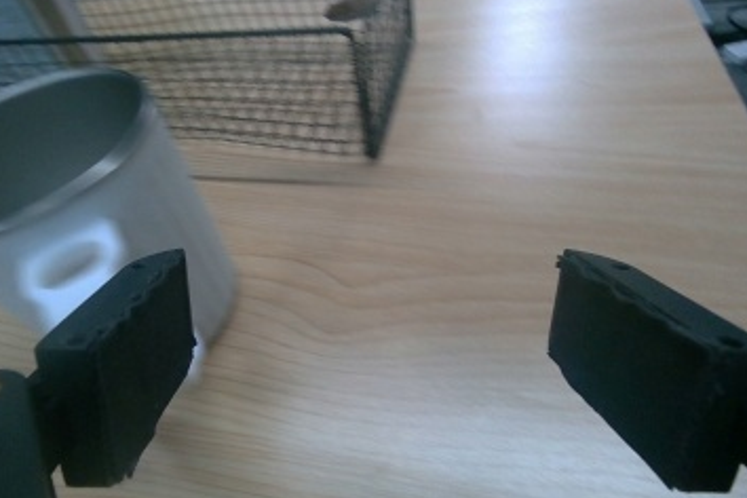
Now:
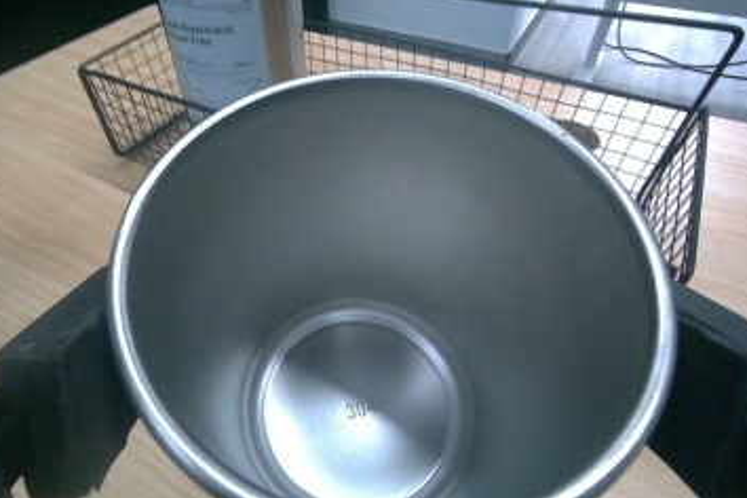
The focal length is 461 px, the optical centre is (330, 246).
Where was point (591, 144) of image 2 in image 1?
[372, 9]
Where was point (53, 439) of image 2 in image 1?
on the gripper
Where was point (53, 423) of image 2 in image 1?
on the gripper
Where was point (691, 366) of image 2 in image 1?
on the gripper
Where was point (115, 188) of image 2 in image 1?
out of view
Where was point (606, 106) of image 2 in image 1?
out of view
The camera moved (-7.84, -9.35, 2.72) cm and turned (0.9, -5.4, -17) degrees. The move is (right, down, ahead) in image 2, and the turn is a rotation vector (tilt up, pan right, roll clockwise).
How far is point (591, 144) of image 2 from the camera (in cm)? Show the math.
Match in image 1: (372, 9)
Lens distortion: small
Corrected for the turn = (372, 9) rotated by (-0.9, 5.4, 17) degrees = (483, 43)
Disparity in x = 483 - 591 = -108 px
Pixels from centre = 483 - 330 = 153 px
Depth = (focal length * move right - pixels from centre * move ahead) / disparity = (461 * (-7.84) - 153 * 2.72) / (-108) = (-3614.24 - 416.16) / (-108) = -4030.4 / (-108) = 37.3 cm
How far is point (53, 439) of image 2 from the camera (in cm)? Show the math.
Match in image 1: it moves with the camera, so can't triangulate
Depth by eye ~ 6.0 cm
